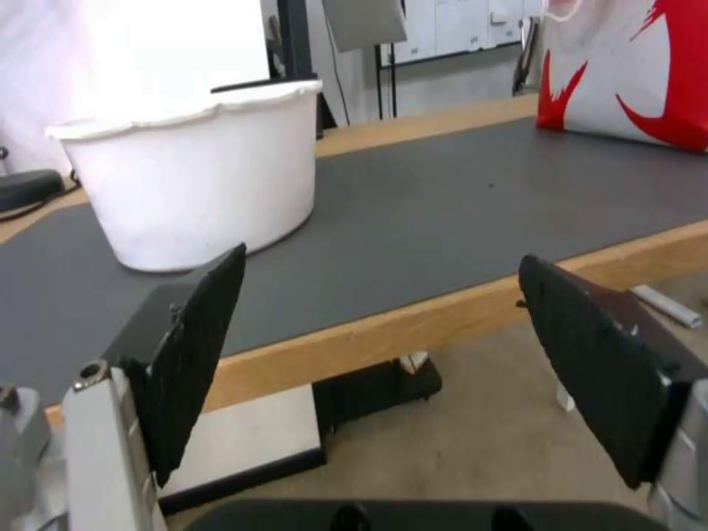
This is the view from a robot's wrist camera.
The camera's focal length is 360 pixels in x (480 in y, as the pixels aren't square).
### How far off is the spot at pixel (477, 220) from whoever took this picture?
30.9 centimeters.

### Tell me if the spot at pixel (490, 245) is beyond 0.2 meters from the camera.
Yes.

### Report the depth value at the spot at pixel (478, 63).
323.1 centimeters.

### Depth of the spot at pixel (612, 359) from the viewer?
8.4 centimeters.

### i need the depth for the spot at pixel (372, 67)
296.7 centimeters.

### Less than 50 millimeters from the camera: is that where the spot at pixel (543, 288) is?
No.

